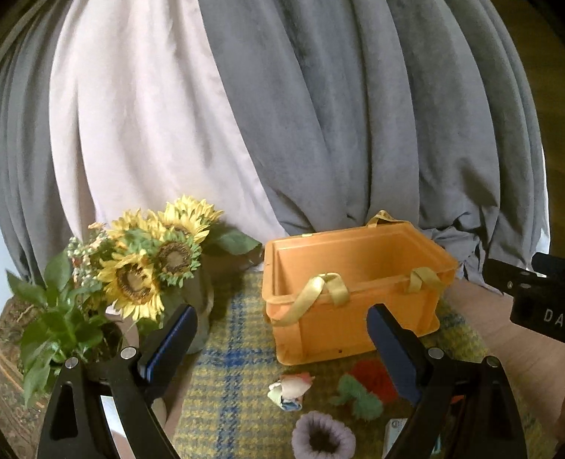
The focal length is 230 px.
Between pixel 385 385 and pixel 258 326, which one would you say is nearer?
pixel 385 385

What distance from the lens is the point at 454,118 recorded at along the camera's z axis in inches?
12.45

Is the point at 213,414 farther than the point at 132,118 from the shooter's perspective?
No

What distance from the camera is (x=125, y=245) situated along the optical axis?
9.36 inches

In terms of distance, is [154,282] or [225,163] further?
[225,163]

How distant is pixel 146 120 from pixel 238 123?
193 mm

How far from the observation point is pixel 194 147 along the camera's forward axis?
14.97 inches

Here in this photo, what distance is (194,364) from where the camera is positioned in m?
0.334

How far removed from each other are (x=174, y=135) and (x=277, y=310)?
0.357 metres

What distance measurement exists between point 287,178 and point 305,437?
408mm

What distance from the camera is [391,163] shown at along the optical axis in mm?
388

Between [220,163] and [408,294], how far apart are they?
1.308 feet

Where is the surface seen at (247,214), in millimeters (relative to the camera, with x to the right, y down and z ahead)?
(-72, -31, 470)

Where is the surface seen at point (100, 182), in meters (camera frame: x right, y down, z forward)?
(-0.373, -0.103, 0.356)

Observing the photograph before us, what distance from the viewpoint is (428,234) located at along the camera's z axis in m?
0.497

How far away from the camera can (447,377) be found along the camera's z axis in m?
0.049

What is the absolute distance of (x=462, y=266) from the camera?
1.428 feet

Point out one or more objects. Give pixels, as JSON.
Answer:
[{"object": "orange crate", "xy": [352, 284]}, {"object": "purple knitted ring", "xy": [324, 439]}]
